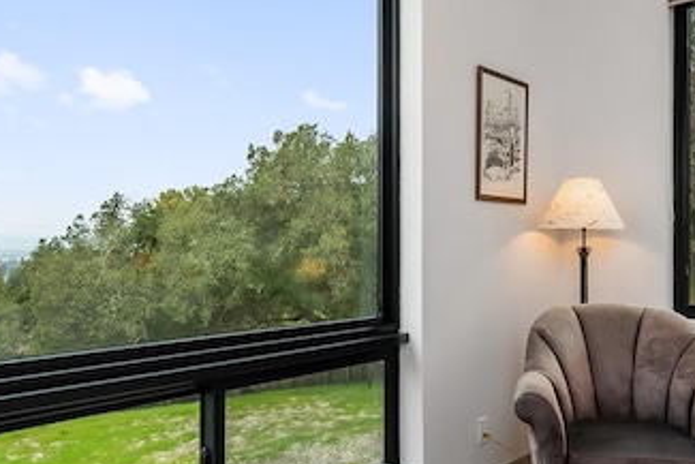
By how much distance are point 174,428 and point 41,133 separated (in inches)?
36.5

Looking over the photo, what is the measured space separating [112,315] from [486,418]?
186cm

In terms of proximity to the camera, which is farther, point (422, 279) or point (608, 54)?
point (608, 54)

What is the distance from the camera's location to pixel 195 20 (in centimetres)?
219

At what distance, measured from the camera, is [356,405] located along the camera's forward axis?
2.64m

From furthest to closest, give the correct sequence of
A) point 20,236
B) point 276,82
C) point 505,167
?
point 505,167 > point 276,82 > point 20,236

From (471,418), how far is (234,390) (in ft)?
4.22

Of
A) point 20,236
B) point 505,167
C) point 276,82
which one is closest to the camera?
point 20,236

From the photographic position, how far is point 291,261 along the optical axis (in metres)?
2.44

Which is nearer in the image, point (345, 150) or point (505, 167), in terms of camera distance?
point (345, 150)

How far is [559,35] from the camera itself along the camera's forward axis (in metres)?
3.63

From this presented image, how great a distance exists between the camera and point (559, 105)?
11.9ft

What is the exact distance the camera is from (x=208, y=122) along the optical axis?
2.21 meters

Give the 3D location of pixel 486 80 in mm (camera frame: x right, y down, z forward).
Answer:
(646, -696, 3108)

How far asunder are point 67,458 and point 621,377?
2108mm

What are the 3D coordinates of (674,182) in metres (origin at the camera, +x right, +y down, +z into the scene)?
(1.64, -0.24, 3.29)

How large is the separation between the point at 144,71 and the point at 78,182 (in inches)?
15.9

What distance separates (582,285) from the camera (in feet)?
10.8

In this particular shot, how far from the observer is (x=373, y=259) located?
109 inches

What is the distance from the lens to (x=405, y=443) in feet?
9.03

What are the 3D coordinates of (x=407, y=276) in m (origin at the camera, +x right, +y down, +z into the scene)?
(0.25, 0.19, 2.78)

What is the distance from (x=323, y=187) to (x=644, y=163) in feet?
5.80

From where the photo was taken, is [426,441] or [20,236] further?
[426,441]
